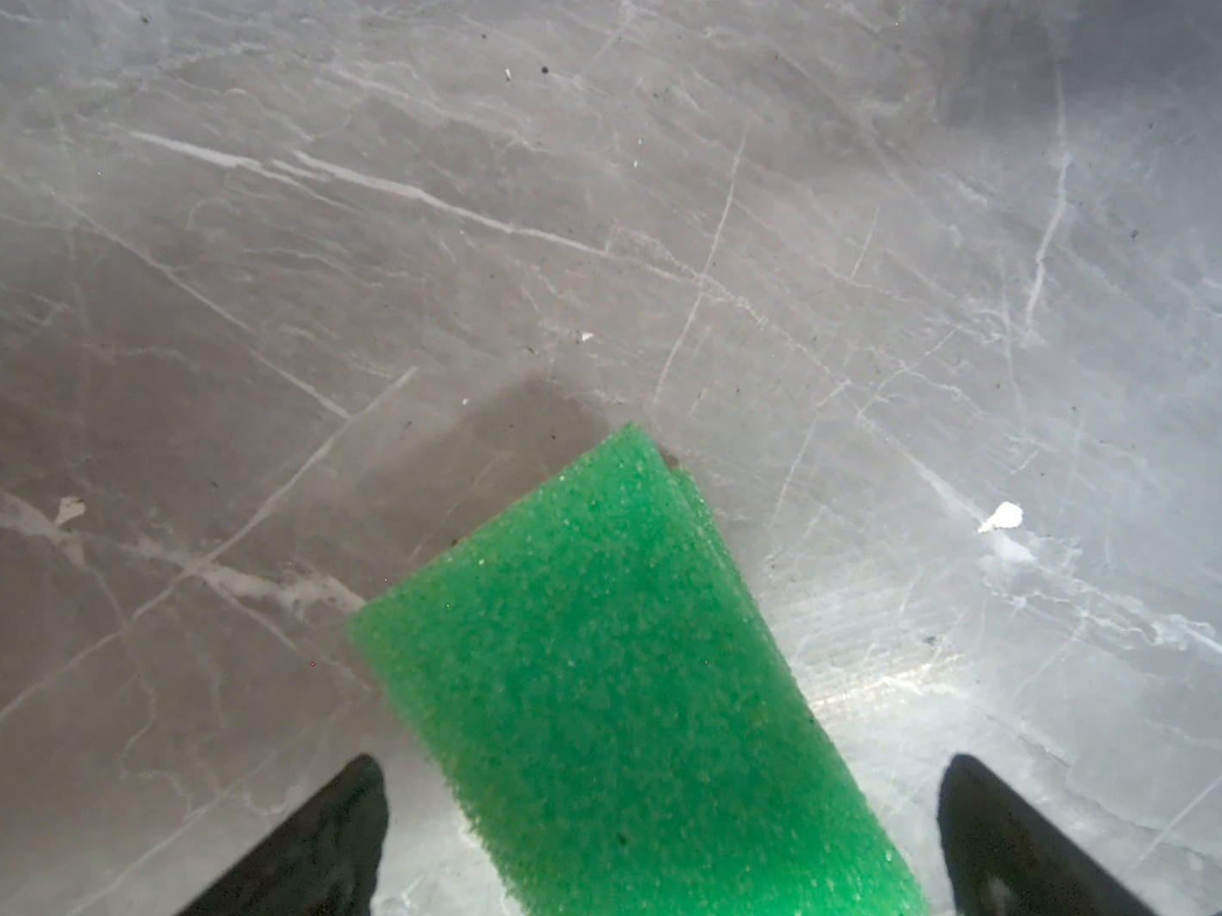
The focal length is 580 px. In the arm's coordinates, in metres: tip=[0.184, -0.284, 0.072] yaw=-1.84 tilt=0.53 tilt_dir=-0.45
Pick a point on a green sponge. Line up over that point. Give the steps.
Green sponge: pixel (575, 656)
Going straight down, the gripper lands at: (650, 745)
Offset right in the picture ≈ -0.015 m
Offset up in the picture ≈ 0.017 m
Picture right, in the arm's axes = (cos(yaw), sin(yaw)) = (cos(-1.84), sin(-1.84)) = (-0.266, -0.964)
Picture up, in the arm's axes = (-sin(yaw), cos(yaw)) = (0.964, -0.266)
Move = offset right * picture right + offset up * picture up = -0.015 * (-0.266, -0.964) + 0.017 * (0.964, -0.266) = (0.020, 0.010) m
Goal = tip + move = (0.184, -0.284) + (0.020, 0.010) = (0.204, -0.274) m
Length of the move = sqrt(0.020^2 + 0.010^2) = 0.022 m
Already lined up (within 0.02 m)? 0.022 >= 0.02, so no
